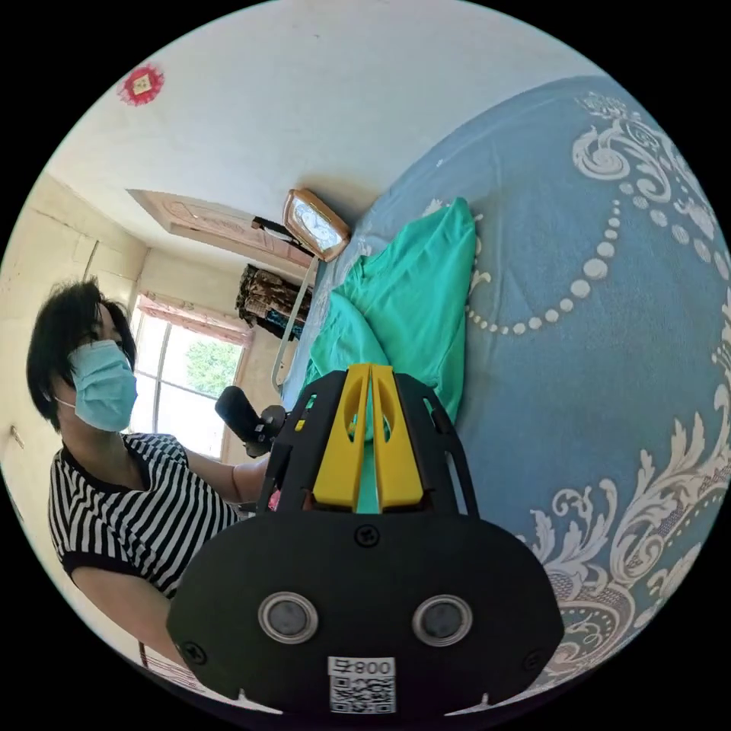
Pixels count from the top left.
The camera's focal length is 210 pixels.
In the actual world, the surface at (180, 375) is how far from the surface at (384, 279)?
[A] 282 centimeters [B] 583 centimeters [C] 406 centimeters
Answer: C
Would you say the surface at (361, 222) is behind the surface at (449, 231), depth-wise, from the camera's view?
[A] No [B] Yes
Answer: B
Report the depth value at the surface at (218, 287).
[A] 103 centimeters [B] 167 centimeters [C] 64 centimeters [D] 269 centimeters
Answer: D
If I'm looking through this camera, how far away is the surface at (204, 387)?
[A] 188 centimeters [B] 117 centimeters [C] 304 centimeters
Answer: C
